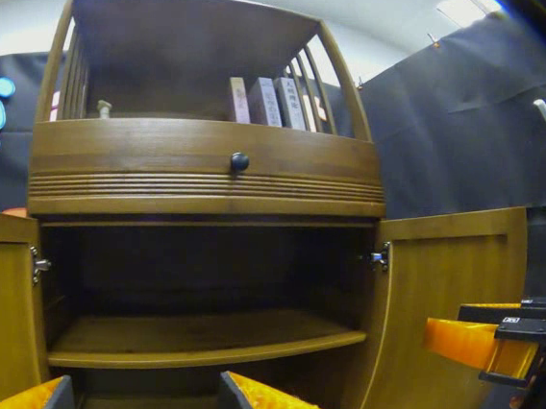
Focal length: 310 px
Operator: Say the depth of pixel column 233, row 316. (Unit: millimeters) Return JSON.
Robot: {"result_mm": 621}
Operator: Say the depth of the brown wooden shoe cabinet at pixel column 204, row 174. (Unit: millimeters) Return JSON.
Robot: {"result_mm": 394}
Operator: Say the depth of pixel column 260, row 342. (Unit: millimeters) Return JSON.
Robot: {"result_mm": 446}
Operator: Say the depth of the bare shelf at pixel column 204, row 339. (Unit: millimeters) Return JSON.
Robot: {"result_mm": 446}
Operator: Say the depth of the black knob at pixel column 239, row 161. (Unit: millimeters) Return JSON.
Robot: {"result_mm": 406}
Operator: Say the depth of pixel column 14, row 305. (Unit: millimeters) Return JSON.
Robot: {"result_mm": 224}
